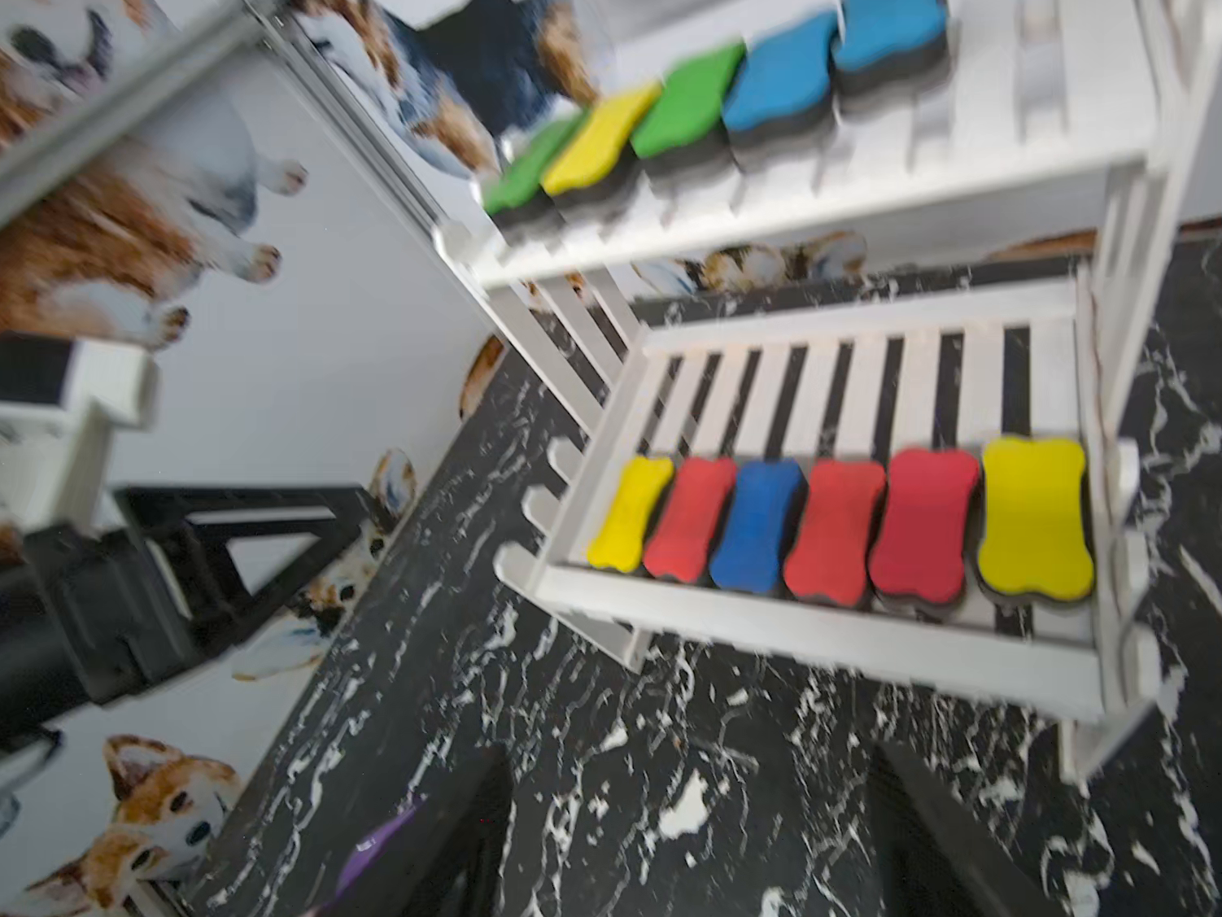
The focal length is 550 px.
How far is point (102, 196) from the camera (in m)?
0.496
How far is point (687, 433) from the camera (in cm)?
36.8
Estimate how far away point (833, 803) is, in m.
0.330
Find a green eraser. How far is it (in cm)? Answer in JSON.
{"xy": [515, 186], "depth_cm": 25.2}
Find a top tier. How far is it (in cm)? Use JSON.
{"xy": [1047, 109], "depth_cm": 16.5}
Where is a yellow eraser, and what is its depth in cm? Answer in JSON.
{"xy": [645, 475], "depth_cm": 32.6}
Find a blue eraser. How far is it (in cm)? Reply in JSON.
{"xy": [748, 560], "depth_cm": 26.6}
